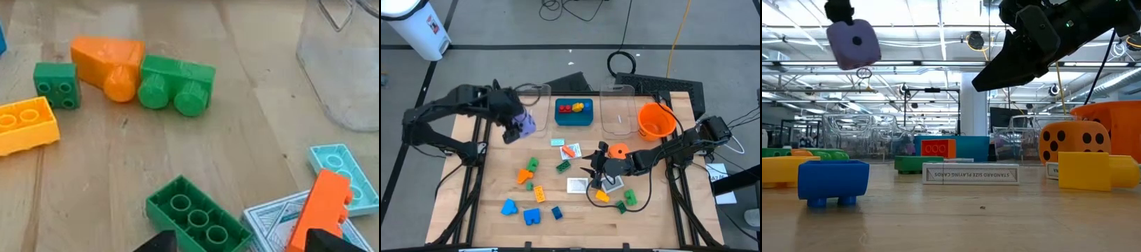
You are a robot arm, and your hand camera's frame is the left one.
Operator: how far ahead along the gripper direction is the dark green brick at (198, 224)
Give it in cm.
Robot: 12.0
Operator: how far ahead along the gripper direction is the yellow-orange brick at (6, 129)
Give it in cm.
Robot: 16.5
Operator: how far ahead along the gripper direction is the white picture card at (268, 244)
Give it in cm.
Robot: 10.9
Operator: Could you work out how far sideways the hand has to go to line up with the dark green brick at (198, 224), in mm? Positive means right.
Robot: -14
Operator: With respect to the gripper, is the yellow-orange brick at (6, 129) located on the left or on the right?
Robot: left
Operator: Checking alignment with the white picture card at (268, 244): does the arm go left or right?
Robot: right
